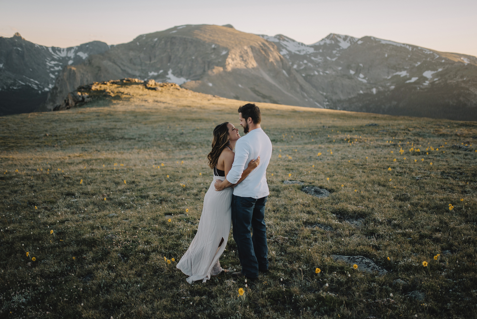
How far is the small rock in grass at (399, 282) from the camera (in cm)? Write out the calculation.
Edges: (392, 281), (407, 283)
Physical span ≈ 30.9 cm
Span in pixels = sqrt((407 - 392)^2 + (283 - 281)^2) = 15 px
Focal length ≈ 220 px
Depth = focal length * physical span / span in pixels = 220 * 30.9 / 15 = 453.2 cm
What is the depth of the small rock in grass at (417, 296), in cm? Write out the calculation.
Edges: (408, 293), (424, 299)
Physical span ≈ 32.3 cm
Span in pixels = sqrt((424 - 408)^2 + (299 - 293)^2) = 17 px
Depth = focal length * physical span / span in pixels = 220 * 32.3 / 17 = 418.0 cm
